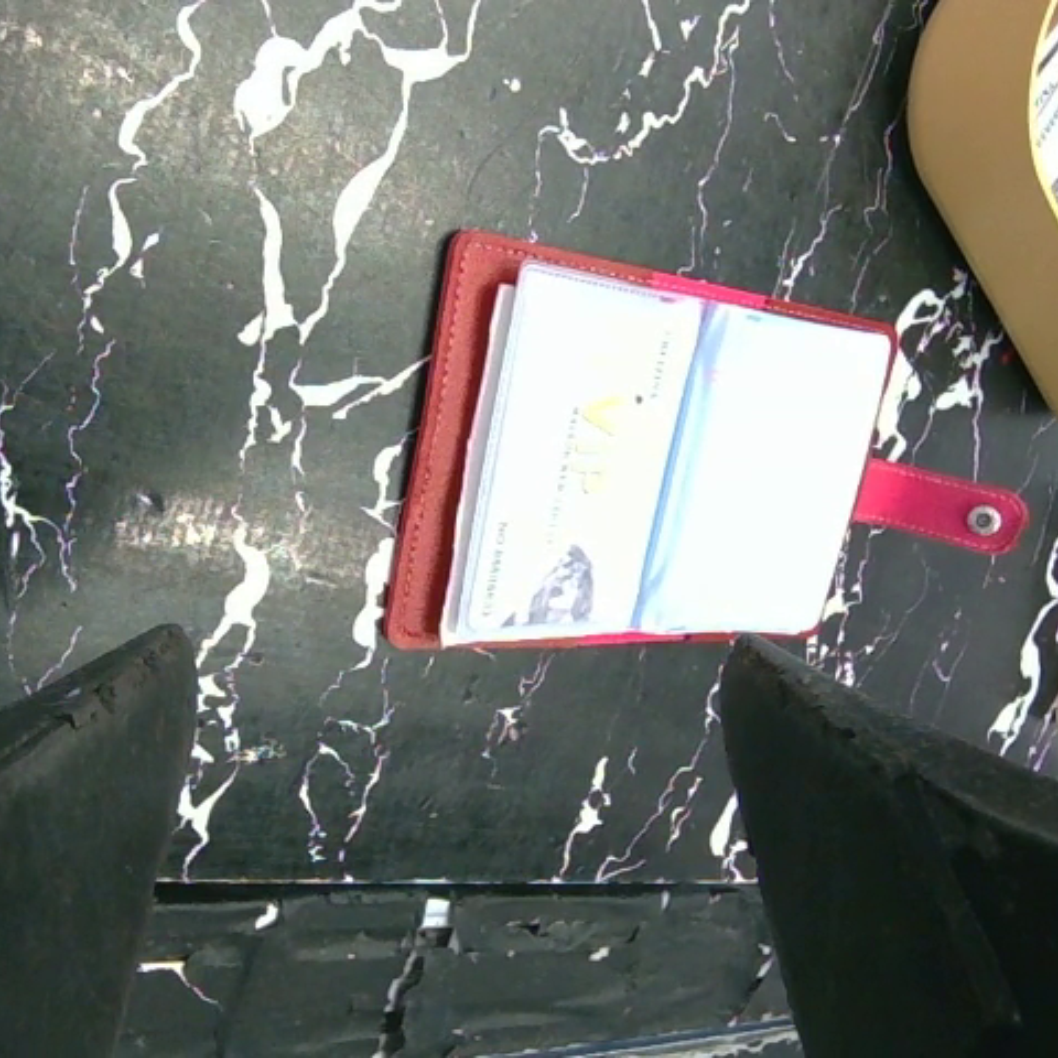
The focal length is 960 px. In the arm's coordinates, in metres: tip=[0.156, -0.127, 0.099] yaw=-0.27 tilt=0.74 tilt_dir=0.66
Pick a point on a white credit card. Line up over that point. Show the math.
White credit card: at (600, 336)
Going straight down, the gripper lands at: (279, 513)
Error right in the image ≈ 0.081 m
Error up in the image ≈ 0.038 m
Image right, in the arm's axes = (cos(yaw), sin(yaw)) = (cos(-0.27), sin(-0.27)) = (0.964, -0.267)
Image up, in the arm's axes = (-sin(yaw), cos(yaw)) = (0.267, 0.964)
Move = error right × image right + error up × image up = 0.081 × (0.964, -0.267) + 0.038 × (0.267, 0.964) = (0.088, 0.015) m
Goal = tip + move = (0.156, -0.127) + (0.088, 0.015) = (0.244, -0.112) m
Length of the move = √(0.088² + 0.015²) = 0.089 m
Lined up before moving (within 0.02 m)? 0.089 ≥ 0.02, so no
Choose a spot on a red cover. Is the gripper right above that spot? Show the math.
Red cover: at (911, 501)
Going straight down, the gripper lands at: (279, 513)
Error right in the image ≈ 0.208 m
Error up in the image ≈ -0.021 m
Image right, in the arm's axes = (cos(yaw), sin(yaw)) = (cos(-0.27), sin(-0.27)) = (0.964, -0.267)
Image up, in the arm's axes = (-sin(yaw), cos(yaw)) = (0.267, 0.964)
Move = error right × image right + error up × image up = 0.208 × (0.964, -0.267) + (-0.021) × (0.267, 0.964) = (0.195, -0.076) m
Goal = tip + move = (0.156, -0.127) + (0.195, -0.076) = (0.351, -0.203) m
Length of the move = √(0.195² + (-0.076)²) = 0.209 m
Lined up (within 0.02 m)? 0.209 ≥ 0.02, so no
